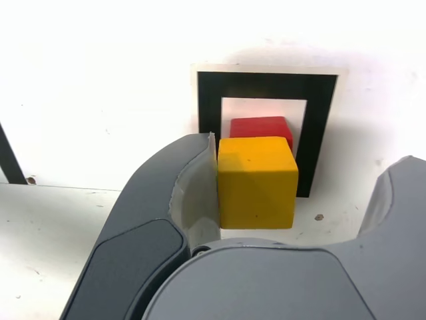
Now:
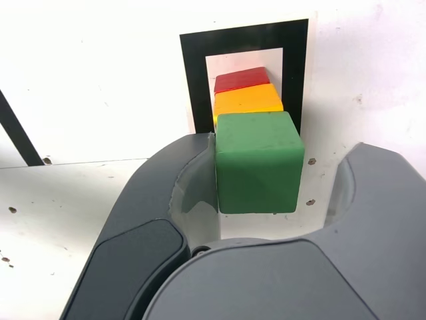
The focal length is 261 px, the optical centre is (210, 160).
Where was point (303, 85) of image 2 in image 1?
[322, 141]
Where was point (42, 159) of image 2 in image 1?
[26, 178]
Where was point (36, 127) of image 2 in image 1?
[24, 144]
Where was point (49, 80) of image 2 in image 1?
[46, 98]
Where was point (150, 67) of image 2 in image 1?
[159, 100]
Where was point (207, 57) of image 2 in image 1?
[223, 98]
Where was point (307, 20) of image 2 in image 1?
[336, 76]
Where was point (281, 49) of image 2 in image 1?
[304, 101]
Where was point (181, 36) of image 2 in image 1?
[199, 73]
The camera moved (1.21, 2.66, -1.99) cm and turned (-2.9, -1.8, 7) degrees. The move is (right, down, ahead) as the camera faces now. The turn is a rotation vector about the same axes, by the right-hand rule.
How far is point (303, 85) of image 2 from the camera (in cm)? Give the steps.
Match in image 1: (322, 141)
Lens distortion: small
With the camera's turn undone = (322, 141) rotated by (2.9, 1.8, -7) degrees = (329, 113)
Disparity in y = 113 − 85 = 28 px
Pixels from centre = 113 − 160 = -47 px
Depth = (focal length × move down − pixels from centre × move ahead) ÷ disparity = (261 × 2.66 − (-47) × (-1.99)) ÷ 28 = (694.26 − 93.53) ÷ 28 = 600.73 ÷ 28 = 21.5 cm
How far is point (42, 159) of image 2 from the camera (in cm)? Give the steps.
Match in image 1: (26, 178)
Lens distortion: small
With the camera's turn undone = (26, 178) rotated by (2.9, 1.8, -7) degrees = (41, 186)
Disparity in y = 186 − 159 = 27 px
Pixels from centre = 186 − 160 = 26 px
Depth = (focal length × move down − pixels from centre × move ahead) ÷ disparity = (261 × 2.66 − 26 × (-1.99)) ÷ 27 = (694.26 − (-51.74)) ÷ 27 = 746 ÷ 27 = 27.6 cm
